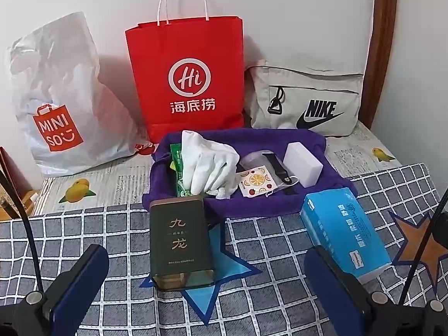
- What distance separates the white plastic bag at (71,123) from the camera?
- 38.1 cm
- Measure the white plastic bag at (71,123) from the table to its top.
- 31.5 cm
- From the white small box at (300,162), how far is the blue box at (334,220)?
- 14.6 cm
